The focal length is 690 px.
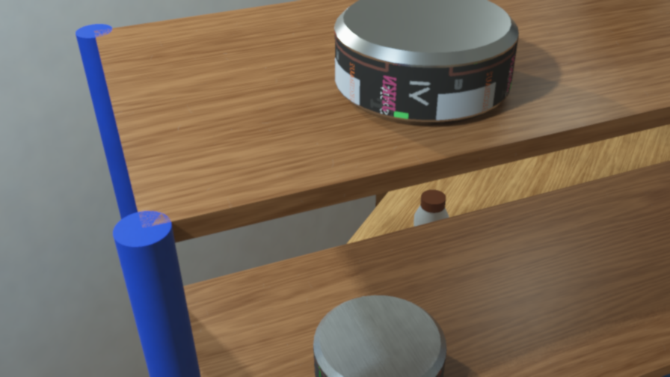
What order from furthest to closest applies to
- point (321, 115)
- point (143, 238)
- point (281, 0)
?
point (281, 0)
point (321, 115)
point (143, 238)

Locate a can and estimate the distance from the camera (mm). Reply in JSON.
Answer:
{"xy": [425, 58], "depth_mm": 288}

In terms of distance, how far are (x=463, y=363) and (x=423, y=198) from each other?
37.2 centimetres

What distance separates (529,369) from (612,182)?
249mm

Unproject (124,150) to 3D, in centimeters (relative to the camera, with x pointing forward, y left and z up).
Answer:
(29.5, 9.0, 1.6)

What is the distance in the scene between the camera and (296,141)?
29.9cm

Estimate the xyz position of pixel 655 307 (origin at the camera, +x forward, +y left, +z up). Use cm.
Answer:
(50.5, -23.5, -8.7)

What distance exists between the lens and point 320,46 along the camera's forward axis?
37.9 cm

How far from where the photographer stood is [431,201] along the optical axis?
0.817 metres

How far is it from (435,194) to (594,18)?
1.430ft

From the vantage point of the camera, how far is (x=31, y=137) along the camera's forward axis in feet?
2.635

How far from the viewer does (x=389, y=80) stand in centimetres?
29.6

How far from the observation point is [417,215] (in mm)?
836

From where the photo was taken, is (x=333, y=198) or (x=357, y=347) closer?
(x=333, y=198)

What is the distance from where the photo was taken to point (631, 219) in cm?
59.0

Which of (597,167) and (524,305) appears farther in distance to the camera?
(597,167)

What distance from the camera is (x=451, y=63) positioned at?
288 mm

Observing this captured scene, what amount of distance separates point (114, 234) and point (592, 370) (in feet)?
1.130
